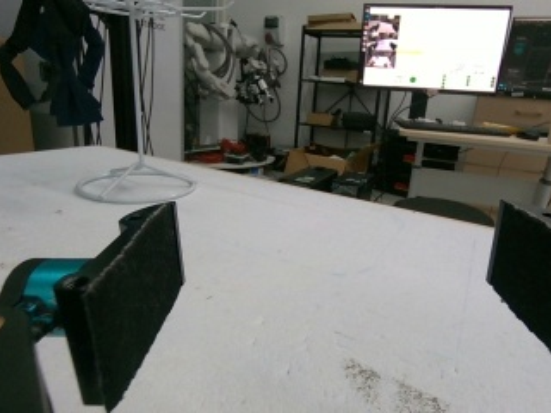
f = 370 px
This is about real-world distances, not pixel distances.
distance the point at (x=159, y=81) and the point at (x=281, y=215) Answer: 214.8 cm.
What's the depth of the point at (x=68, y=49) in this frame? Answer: 39.4 cm.
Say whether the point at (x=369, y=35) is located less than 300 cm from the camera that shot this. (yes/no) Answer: Yes.
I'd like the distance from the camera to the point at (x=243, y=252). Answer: 31.1 cm.
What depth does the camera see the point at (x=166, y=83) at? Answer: 232.2 cm.
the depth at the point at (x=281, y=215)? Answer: 40.3 cm.
